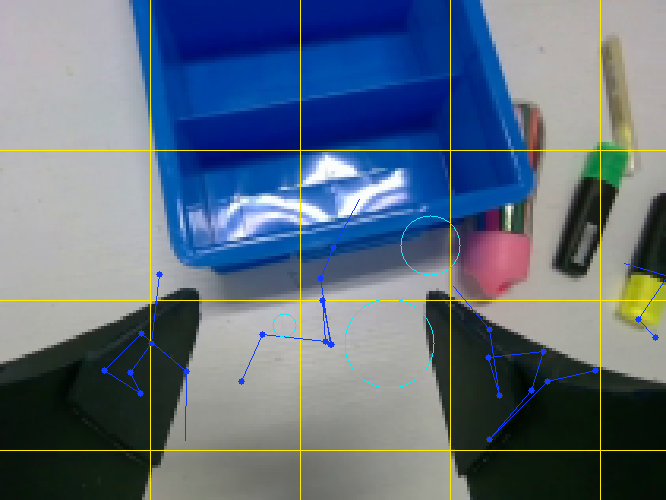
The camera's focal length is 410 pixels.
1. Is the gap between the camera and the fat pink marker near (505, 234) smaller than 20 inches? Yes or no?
yes
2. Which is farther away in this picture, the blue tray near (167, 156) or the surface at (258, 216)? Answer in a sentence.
Given the blue tray near (167, 156) and the surface at (258, 216), the farther one from the lens is the surface at (258, 216).
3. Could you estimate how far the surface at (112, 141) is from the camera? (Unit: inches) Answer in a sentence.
The estimated depth of the surface at (112, 141) from the camera is 11.6 inches.
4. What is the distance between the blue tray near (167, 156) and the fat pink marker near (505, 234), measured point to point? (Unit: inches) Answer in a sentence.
distance from the blue tray near (167, 156) to the fat pink marker near (505, 234) is roughly 8.3 inches
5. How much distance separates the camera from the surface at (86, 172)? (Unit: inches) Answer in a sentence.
Measured from the camera, the surface at (86, 172) is 11.4 inches away.
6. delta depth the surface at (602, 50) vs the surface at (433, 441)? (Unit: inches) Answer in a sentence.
The depth of the surface at (602, 50) exceeds that of the surface at (433, 441) by 2.3 inches.
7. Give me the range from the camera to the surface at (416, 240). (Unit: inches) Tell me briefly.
The surface at (416, 240) is at a depth of 11.9 inches.
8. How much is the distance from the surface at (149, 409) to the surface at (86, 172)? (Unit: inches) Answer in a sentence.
As the crow flies, the surface at (149, 409) to the surface at (86, 172) is 9.4 inches.
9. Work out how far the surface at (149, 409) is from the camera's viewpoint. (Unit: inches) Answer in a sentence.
In camera coordinates, the surface at (149, 409) has a depth of 4.3 inches.
